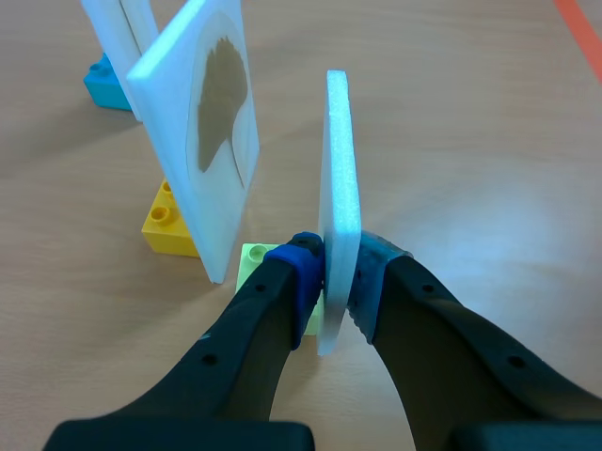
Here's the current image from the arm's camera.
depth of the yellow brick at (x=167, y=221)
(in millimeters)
159
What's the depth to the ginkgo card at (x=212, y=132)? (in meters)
0.132
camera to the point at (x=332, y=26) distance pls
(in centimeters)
28.4
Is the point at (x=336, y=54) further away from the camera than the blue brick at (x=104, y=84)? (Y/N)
Y
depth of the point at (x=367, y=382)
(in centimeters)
14.6
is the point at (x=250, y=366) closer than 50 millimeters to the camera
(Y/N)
N
